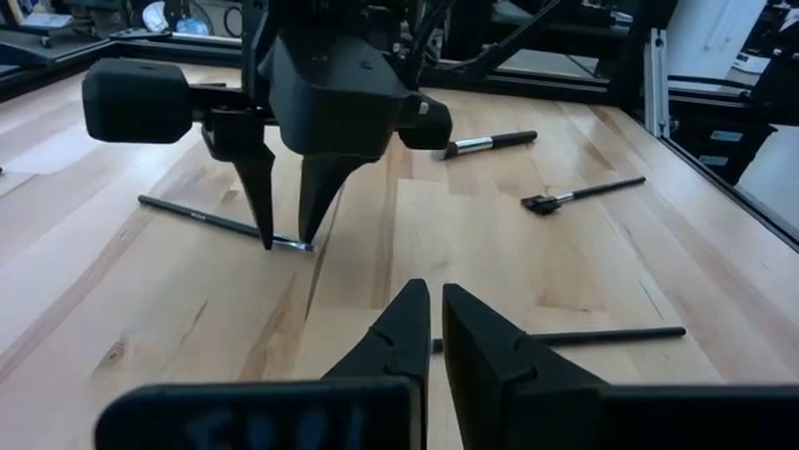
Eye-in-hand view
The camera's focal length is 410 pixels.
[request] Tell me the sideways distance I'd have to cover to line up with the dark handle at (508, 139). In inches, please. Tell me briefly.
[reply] 4.0 in right or so.
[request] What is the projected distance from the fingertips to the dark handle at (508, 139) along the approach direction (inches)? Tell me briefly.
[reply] 13.4 in.
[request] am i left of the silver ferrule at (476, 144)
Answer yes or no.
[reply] Yes.
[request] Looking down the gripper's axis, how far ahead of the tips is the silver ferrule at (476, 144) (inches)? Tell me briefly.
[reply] About 12.5 in along the axis.
